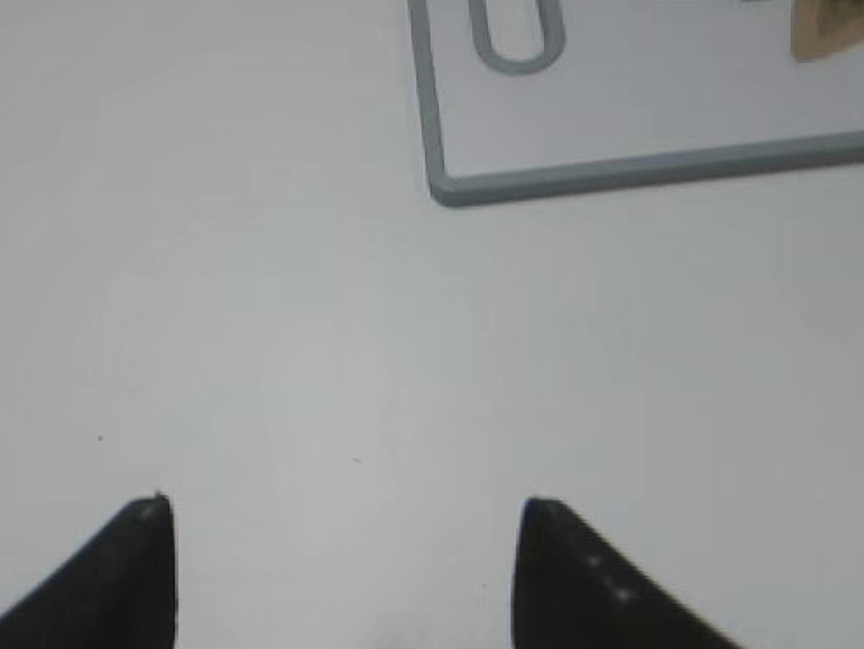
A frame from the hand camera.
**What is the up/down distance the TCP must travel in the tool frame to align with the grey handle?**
2.9 inches up

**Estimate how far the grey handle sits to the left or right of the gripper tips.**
3.8 inches to the right

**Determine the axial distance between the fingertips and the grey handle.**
12.5 inches

